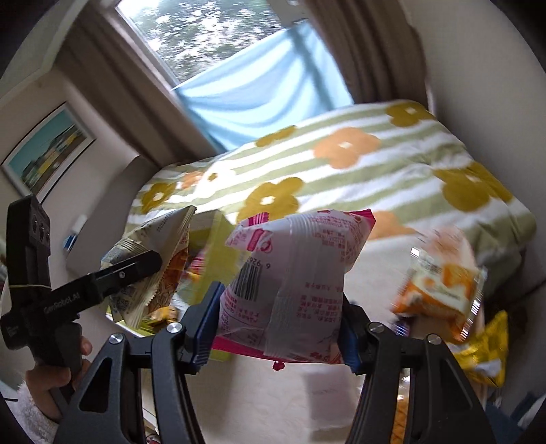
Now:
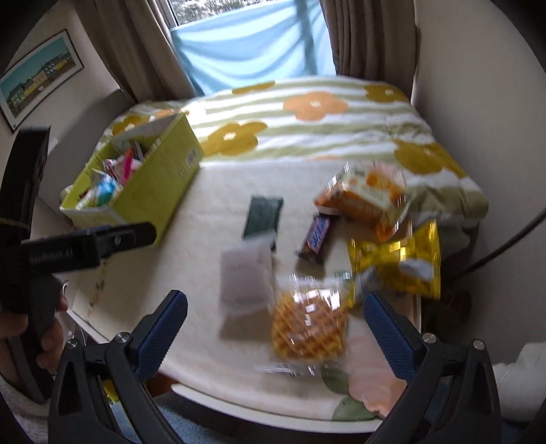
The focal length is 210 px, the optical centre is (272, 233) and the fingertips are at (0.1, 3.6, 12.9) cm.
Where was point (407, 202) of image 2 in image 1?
[479, 287]
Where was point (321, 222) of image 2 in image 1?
[400, 327]
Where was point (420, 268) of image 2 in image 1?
[490, 368]
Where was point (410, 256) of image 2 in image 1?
[483, 360]
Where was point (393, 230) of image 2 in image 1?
[467, 324]
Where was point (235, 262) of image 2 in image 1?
[320, 386]
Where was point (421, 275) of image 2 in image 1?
[490, 374]
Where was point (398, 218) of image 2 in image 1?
[470, 310]
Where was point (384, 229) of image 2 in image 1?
[459, 326]
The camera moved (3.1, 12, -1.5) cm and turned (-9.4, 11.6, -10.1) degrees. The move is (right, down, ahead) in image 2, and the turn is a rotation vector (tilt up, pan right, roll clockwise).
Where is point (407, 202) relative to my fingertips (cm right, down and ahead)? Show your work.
Match in image 1: (479, 287)
Lens distortion: too large to triangulate
Depth by eye ≈ 23.4 cm
Right of the camera ≈ 17.8 cm
Down from the camera ≈ -4.2 cm
Offset = (right, down, depth) − fingertips = (17.8, -4.2, 23.4) − (0.1, 3.6, 12.9) = (17.7, -7.8, 10.5) cm
Between the fingers? no
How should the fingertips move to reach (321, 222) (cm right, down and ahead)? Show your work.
Match in image 1: (400, 327)
Lens distortion: too large to triangulate
Depth by eye ≈ 27.4 cm
Right of the camera = (x − centre x) × depth ÷ focal length = (321 − 272) × 27.4 ÷ 210 = 6.4 cm
Down from the camera = (y − centre y) × depth ÷ focal length = (222 − 233) × 27.4 ÷ 210 = -1.4 cm
Offset = (right, down, depth) − fingertips = (6.4, -1.4, 27.4) − (0.1, 3.6, 12.9) = (6.3, -5.0, 14.5) cm
Between the fingers? no
